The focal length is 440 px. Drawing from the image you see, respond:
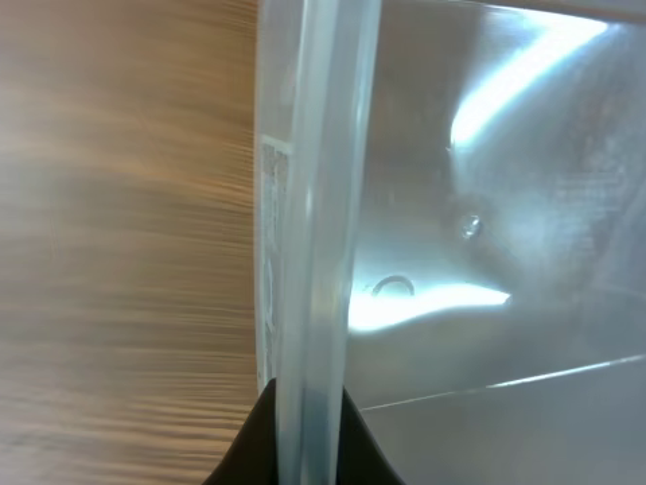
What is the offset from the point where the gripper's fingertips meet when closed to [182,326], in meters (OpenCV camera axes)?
(-0.078, 0.015, 0.157)

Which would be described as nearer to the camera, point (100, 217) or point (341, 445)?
point (341, 445)

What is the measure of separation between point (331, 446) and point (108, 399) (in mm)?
222

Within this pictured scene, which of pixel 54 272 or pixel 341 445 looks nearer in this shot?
pixel 341 445

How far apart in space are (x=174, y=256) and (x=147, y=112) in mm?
82

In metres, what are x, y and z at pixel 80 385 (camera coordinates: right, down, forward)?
(-0.135, 0.080, 0.236)

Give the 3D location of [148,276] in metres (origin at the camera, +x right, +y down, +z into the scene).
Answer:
(-0.099, 0.020, 0.245)

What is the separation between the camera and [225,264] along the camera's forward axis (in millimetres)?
258

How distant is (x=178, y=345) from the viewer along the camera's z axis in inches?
9.90

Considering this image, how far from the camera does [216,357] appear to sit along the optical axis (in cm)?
25.9

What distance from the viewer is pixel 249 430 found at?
6.8 cm

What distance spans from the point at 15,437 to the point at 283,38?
270 mm

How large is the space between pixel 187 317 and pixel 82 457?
96 mm

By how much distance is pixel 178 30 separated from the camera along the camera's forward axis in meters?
0.245

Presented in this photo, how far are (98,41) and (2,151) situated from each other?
7.8 cm

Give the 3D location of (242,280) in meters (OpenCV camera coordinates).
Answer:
(-0.048, 0.023, 0.262)

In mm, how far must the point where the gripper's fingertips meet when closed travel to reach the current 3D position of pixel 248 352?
178

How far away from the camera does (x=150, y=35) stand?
241 millimetres

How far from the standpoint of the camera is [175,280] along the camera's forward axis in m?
0.250

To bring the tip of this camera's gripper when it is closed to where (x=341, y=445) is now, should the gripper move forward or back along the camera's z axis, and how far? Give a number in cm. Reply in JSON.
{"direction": "back", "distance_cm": 3.1}

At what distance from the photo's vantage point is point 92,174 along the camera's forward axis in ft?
0.768

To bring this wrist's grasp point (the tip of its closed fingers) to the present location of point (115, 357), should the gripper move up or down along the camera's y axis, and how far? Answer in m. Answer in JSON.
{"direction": "down", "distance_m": 0.031}

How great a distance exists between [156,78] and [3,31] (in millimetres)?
77

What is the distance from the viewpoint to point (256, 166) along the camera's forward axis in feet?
0.858
